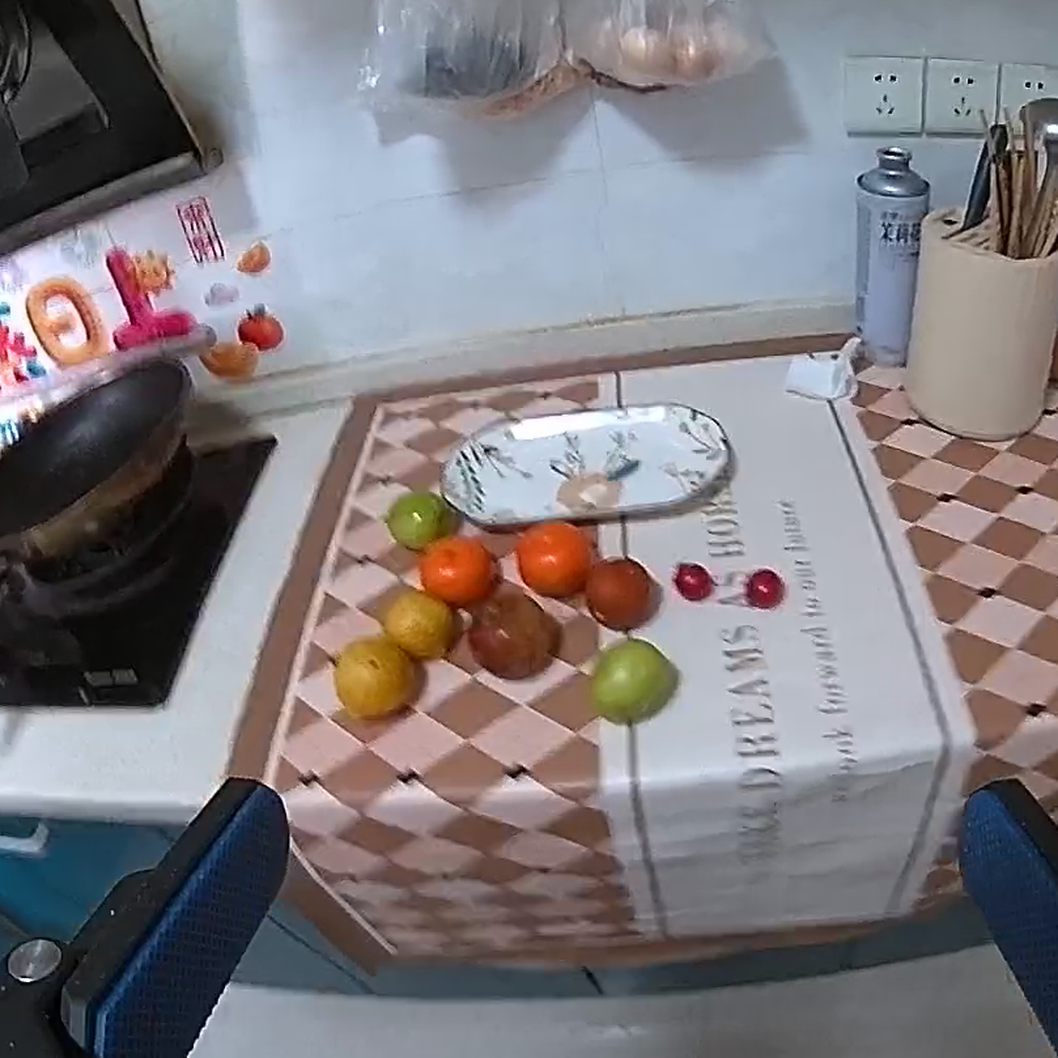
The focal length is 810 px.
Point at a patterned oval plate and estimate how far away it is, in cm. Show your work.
Pixel: (590, 468)
Opposite edges: (441, 478), (732, 454)
Size in the image = sqrt((732 - 441)^2 + (478 - 454)^2) = 292 px
Real size: about 28.3 cm
Distance from the camera = focal length * real size / size in the image = 810 * 28.3 / 292 = 78.5 cm
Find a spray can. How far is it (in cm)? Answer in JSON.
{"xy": [889, 253], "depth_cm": 77.7}
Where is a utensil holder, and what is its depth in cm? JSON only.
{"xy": [988, 336], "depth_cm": 68.2}
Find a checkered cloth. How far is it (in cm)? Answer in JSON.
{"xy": [1049, 581], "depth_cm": 62.1}
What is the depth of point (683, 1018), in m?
1.085
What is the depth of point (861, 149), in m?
0.776
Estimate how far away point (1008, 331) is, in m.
0.672
